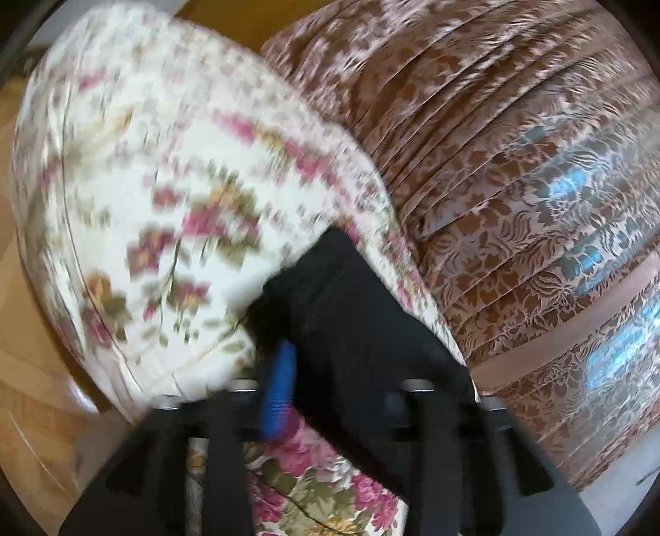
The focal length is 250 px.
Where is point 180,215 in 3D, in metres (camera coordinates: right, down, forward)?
(-0.082, -0.033, 0.118)

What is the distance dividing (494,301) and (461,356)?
0.177m

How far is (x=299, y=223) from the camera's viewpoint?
0.241 meters

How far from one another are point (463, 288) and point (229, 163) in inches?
24.45

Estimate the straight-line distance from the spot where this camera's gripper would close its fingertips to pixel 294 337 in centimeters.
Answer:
2.1

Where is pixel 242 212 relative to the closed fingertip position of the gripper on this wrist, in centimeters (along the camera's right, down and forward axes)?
(-5.9, -7.8, 3.1)

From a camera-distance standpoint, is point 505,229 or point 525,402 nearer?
point 505,229

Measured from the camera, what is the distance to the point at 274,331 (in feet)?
0.459

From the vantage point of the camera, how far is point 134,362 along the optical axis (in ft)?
0.259

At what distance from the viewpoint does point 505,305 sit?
562mm

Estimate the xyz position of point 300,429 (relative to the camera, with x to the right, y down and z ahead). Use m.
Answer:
(-0.017, 0.088, 0.126)

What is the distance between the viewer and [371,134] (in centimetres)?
54.0

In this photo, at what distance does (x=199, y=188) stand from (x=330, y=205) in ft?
0.717

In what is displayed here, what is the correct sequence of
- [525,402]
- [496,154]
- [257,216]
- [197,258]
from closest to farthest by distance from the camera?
1. [197,258]
2. [257,216]
3. [496,154]
4. [525,402]

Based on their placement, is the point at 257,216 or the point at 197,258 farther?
the point at 257,216

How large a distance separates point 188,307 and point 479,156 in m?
0.586

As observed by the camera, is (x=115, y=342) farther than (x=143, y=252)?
No

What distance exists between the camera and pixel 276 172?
0.792ft

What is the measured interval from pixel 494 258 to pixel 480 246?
47 millimetres

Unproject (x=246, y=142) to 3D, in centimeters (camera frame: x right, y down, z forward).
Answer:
(-7.9, -12.6, 20.7)

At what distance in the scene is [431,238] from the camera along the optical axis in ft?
1.932

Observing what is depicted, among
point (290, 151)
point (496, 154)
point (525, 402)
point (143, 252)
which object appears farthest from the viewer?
point (525, 402)

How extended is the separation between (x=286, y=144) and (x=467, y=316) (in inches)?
24.12

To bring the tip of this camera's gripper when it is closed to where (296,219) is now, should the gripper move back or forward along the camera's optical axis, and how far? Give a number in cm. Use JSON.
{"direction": "forward", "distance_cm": 10.6}

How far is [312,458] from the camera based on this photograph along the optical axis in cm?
12.2

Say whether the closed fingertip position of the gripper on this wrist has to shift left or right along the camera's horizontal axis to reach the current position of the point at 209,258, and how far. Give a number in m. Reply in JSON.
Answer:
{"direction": "left", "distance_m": 0.064}

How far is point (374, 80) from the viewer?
0.463 metres
